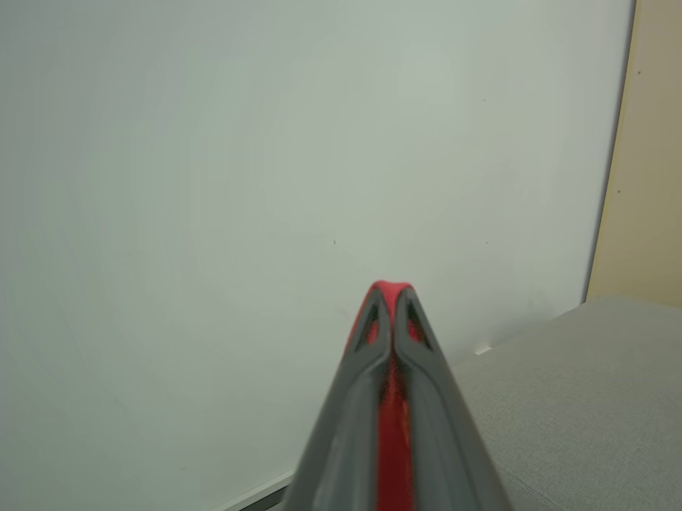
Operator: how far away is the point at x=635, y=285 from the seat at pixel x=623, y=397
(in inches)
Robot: 40.7 inches.
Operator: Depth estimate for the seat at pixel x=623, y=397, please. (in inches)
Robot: 21.4 inches.
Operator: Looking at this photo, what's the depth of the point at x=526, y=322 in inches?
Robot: 49.1 inches.
